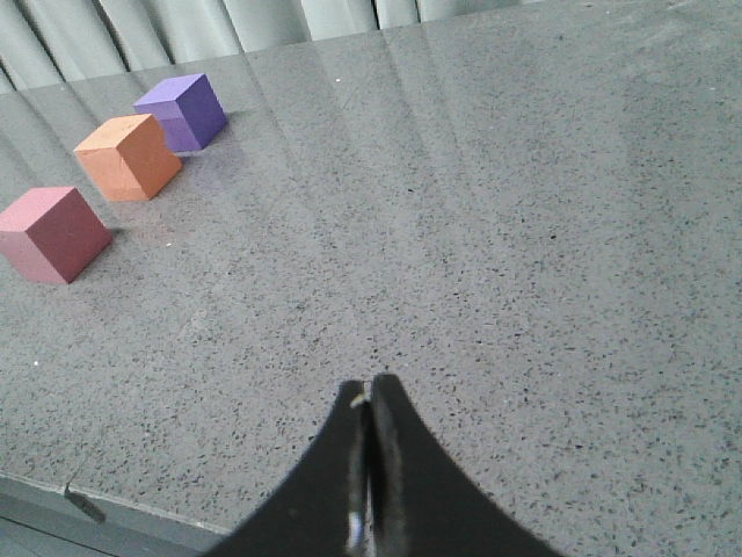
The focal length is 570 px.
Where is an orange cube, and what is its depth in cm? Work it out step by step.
Location: (124, 156)
Edges: (105, 123), (155, 194)
Size in the image = √((155 − 105)² + (194 − 123)²) = 87 px
Physical size ≈ 8.6 cm
Distance = focal length × physical size / size in the image = 570 × 8.6 / 87 = 56.3 cm
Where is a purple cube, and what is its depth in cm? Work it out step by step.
Location: (183, 105)
Edges: (161, 82), (211, 138)
Size in the image = √((211 − 161)² + (138 − 82)²) = 75 px
Physical size ≈ 7.9 cm
Distance = focal length × physical size / size in the image = 570 × 7.9 / 75 = 60.0 cm
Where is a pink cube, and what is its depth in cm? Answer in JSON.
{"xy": [52, 234], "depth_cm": 47.1}
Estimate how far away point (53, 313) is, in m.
0.458
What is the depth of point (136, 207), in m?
0.559
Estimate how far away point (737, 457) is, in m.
0.232
